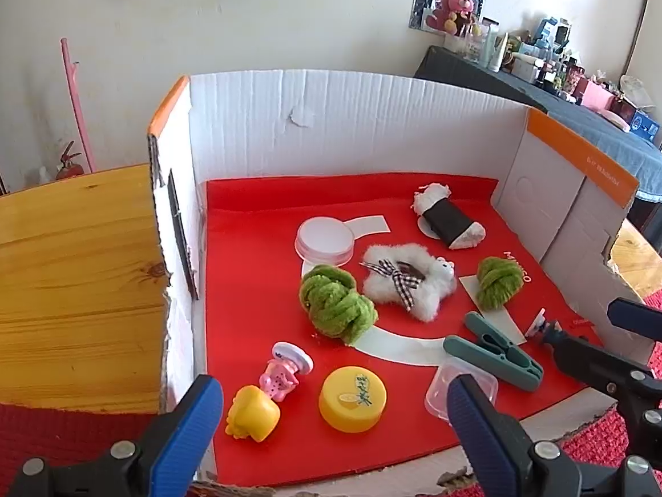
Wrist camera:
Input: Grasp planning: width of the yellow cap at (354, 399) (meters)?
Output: 0.028 meters
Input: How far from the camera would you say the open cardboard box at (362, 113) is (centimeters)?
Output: 22.8 centimeters
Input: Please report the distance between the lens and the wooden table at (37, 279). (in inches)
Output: 7.6 inches
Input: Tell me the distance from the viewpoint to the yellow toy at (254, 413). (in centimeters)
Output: 13.2 centimeters
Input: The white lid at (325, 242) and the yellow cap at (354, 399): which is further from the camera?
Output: the white lid
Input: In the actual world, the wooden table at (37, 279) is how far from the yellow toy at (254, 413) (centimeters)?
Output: 20.8 centimeters
